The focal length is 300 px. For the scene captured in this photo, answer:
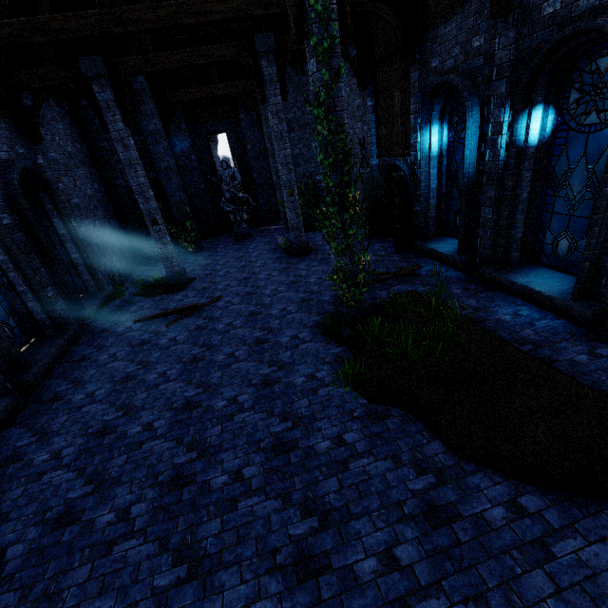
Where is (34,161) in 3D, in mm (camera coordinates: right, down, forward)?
(-8098, -4299, 9141)

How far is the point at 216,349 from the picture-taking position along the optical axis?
718 cm

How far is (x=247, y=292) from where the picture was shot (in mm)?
9945

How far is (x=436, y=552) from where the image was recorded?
307cm

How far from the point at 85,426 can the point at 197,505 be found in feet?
10.3

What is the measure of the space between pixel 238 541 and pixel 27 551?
274 centimetres

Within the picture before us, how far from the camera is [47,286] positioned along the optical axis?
26.6ft

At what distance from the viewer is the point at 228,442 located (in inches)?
186

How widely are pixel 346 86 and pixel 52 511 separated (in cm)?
1522

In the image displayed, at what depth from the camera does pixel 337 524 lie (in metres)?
3.45

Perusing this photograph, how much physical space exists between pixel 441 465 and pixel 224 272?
33.6 ft

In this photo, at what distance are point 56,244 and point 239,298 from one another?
20.2ft

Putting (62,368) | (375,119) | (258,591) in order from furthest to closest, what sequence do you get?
(375,119), (62,368), (258,591)

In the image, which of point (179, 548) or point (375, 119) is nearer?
point (179, 548)

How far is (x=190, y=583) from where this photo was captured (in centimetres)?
319

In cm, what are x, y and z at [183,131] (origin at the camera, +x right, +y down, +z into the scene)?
(-631, -906, 1597)

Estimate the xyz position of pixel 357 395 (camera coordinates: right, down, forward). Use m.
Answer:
(0.90, 1.55, 5.12)

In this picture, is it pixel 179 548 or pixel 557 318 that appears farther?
pixel 557 318

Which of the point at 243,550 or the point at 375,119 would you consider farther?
the point at 375,119

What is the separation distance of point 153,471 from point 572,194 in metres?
8.55

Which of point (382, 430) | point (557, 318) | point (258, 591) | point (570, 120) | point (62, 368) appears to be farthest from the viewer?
point (62, 368)

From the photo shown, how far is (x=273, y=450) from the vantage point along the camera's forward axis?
175 inches

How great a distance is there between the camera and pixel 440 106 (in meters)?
7.83
